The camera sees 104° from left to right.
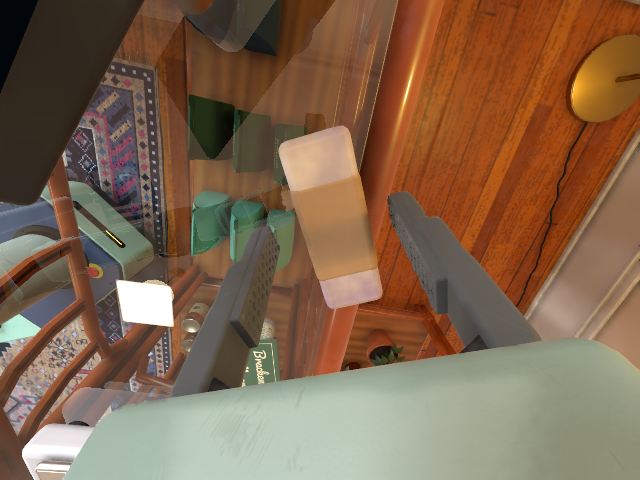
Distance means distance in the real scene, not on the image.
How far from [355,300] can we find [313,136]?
3.12 inches

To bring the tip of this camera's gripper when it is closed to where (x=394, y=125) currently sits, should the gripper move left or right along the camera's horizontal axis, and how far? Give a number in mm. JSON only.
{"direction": "right", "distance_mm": 39}

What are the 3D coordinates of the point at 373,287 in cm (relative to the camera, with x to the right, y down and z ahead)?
(2.6, 2.3, 12.3)

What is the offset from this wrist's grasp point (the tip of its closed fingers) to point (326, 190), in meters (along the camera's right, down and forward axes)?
(-0.003, -0.009, -0.031)

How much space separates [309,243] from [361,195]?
3.1 cm

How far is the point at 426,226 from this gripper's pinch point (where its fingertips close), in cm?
5.6

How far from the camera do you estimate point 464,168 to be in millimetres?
860

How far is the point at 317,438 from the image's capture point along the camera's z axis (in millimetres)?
34

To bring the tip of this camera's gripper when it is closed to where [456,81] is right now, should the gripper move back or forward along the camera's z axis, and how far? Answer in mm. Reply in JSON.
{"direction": "forward", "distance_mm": 623}

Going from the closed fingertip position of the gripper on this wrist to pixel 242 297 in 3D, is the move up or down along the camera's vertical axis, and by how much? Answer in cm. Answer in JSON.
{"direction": "down", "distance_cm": 3.2}

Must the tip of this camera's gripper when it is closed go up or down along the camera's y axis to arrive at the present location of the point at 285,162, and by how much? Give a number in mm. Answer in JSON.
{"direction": "up", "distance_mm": 19}

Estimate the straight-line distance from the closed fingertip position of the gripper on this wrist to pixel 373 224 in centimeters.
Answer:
5.2

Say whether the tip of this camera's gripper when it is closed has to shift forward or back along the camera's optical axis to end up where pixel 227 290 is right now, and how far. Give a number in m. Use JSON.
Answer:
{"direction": "back", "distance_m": 0.042}

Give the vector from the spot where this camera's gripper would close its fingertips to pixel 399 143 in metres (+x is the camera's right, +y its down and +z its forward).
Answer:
(0.045, -0.049, 0.022)

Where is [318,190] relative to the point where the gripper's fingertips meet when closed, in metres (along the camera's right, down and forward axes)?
(-0.006, -0.009, -0.031)

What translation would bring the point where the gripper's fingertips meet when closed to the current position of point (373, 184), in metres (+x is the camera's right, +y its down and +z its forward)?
(0.030, -0.024, 0.029)

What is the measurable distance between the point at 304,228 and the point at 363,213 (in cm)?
2.7

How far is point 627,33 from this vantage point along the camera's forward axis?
718 mm

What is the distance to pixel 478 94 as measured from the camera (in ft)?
2.534

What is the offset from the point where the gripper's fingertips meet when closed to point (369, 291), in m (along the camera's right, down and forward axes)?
(0.019, 0.038, -0.011)
